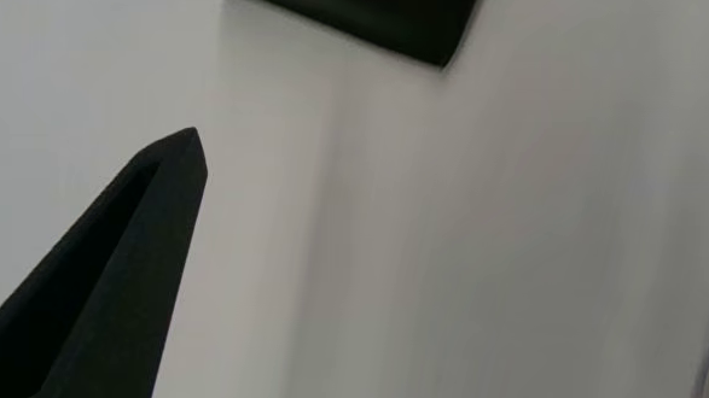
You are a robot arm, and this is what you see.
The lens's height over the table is 236 mm.
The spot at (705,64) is 0 mm above the table.
